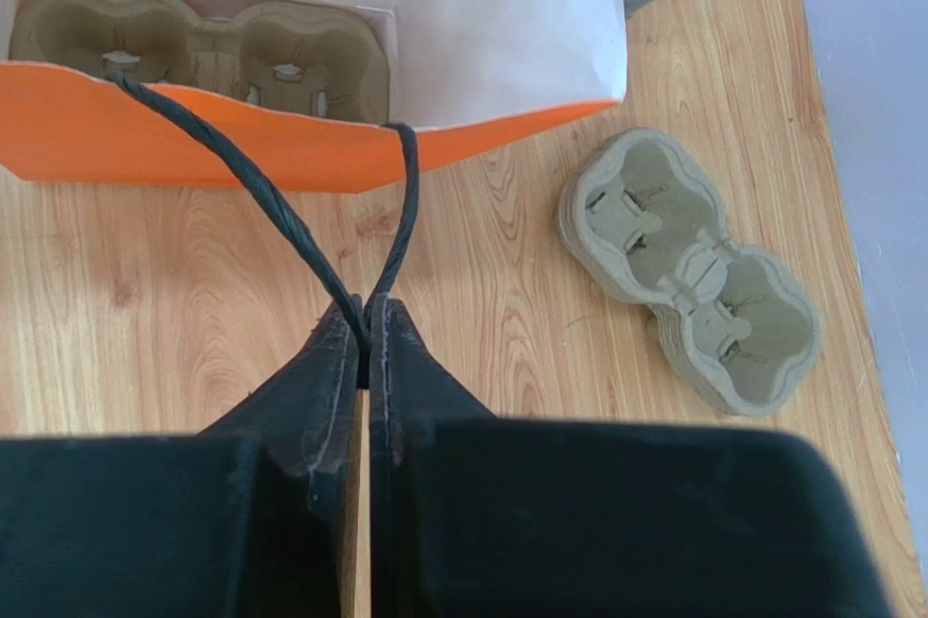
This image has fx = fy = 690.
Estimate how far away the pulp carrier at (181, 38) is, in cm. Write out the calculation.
Actual size ≈ 20.7 cm
Edge pixels: (19, 13), (388, 71)
Size in pixels = √((388 − 19)² + (71 − 13)²) = 374 px
Depth = focal length × actual size ÷ size in pixels = 690 × 20.7 ÷ 374 = 38.2 cm
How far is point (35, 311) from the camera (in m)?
0.405
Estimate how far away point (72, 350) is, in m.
0.409
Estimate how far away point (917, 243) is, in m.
0.531
